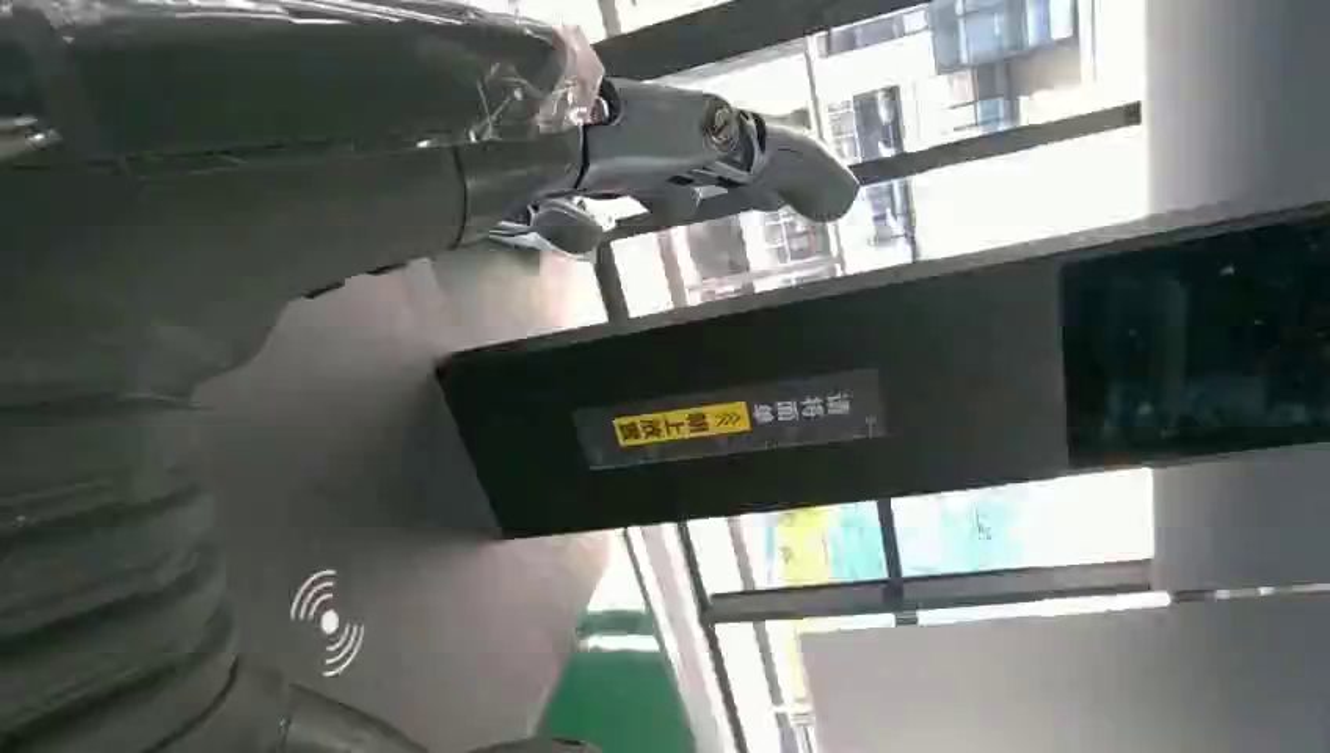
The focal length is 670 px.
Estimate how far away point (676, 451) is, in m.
0.474
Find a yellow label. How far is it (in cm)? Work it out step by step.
Location: (717, 419)
Endpoints: (616, 432), (747, 415)
Size in pixels = sqrt((747 - 616)^2 + (432 - 415)^2) = 132 px
Real size ≈ 9.4 cm
Distance = focal length * real size / size in pixels = 670 * 9.4 / 132 = 47.7 cm
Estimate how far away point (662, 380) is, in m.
0.456
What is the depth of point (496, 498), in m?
0.525
